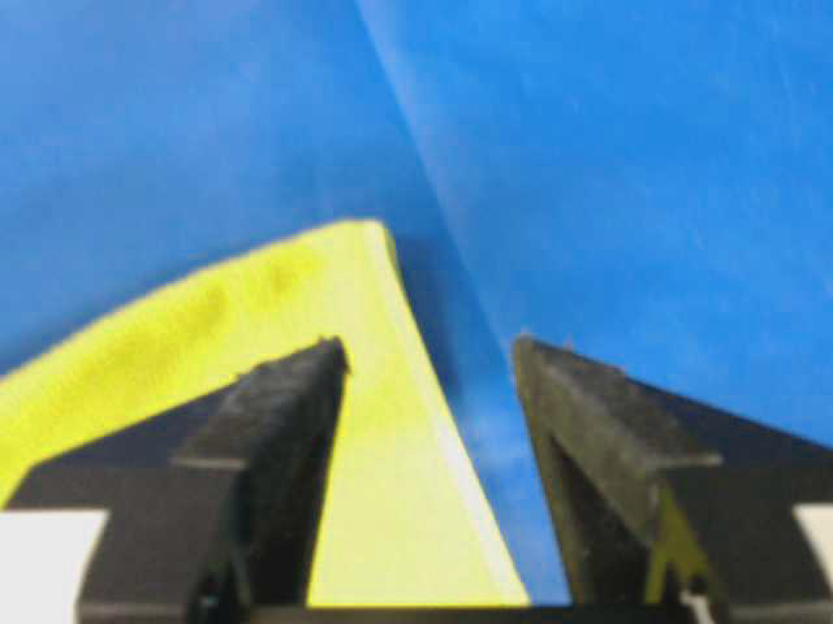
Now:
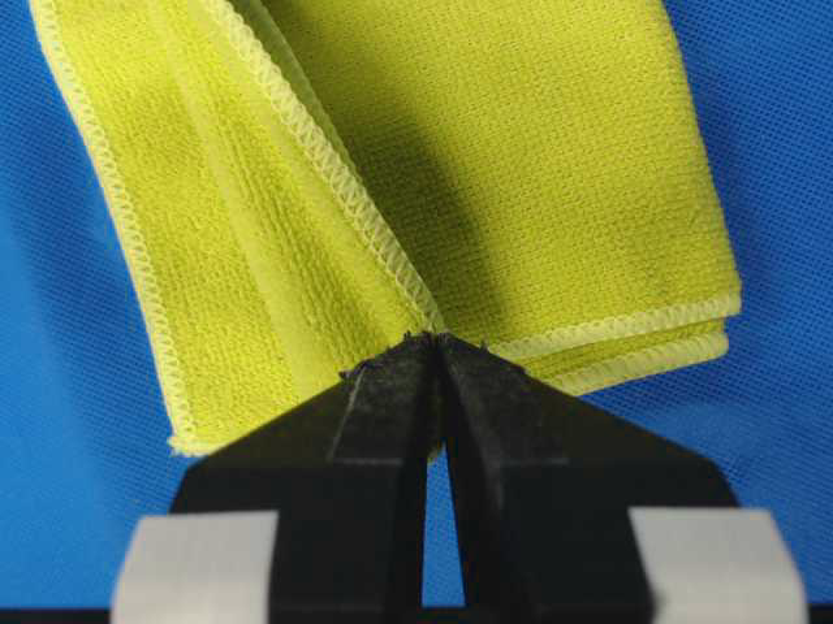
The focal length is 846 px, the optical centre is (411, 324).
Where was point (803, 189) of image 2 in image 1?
out of view
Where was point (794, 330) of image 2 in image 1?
out of view
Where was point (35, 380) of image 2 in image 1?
out of view
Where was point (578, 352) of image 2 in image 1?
out of view
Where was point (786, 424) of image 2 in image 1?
out of view
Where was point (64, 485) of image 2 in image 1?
out of view
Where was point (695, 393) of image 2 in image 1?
out of view
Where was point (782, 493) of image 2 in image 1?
out of view
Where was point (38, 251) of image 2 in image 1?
out of view
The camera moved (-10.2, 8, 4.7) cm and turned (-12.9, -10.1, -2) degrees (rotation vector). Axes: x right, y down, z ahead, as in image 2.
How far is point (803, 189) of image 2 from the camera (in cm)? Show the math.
Match in image 1: out of view, so can't triangulate
Depth by eye ≈ 20.6 cm
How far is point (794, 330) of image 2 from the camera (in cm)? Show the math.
Match in image 1: out of view, so can't triangulate
Depth by eye ≈ 20.5 cm
